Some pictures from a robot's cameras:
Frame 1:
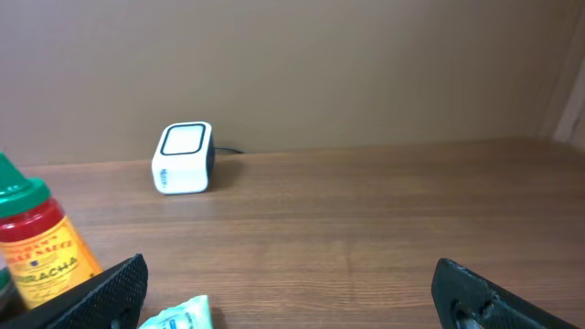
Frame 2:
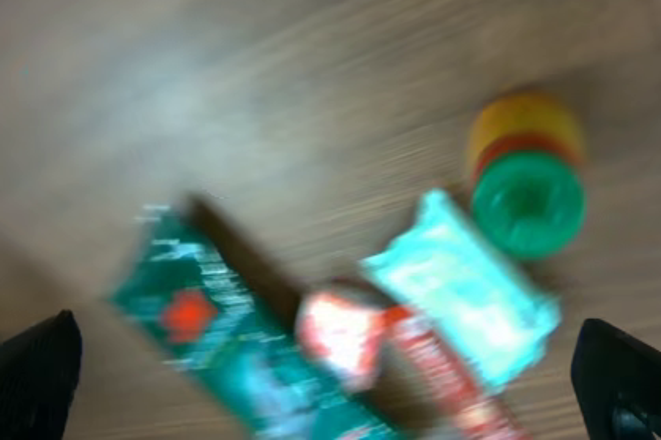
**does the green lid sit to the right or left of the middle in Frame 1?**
left

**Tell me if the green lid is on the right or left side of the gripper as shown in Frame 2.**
right

